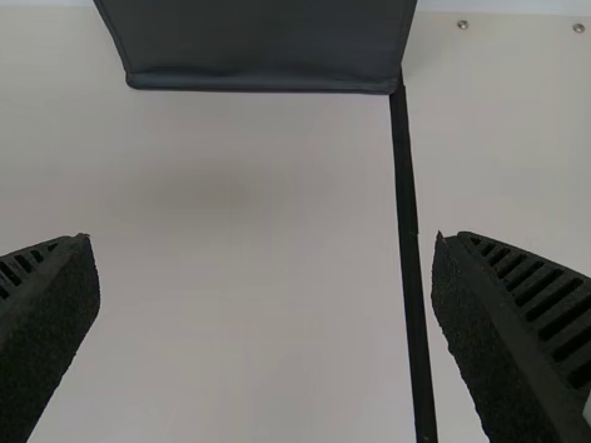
Range to the spot at pixel (418, 359)?
420mm

Guess how far the spot at pixel (303, 30) is from the lens.
464mm

i need the depth for the spot at pixel (194, 284)
447mm

I'd like to know the distance between the spot at pixel (303, 30) and the spot at pixel (44, 188).
297mm

How far would I have to move to get from the spot at pixel (194, 284) to the spot at pixel (495, 137) in a straight line?
342mm

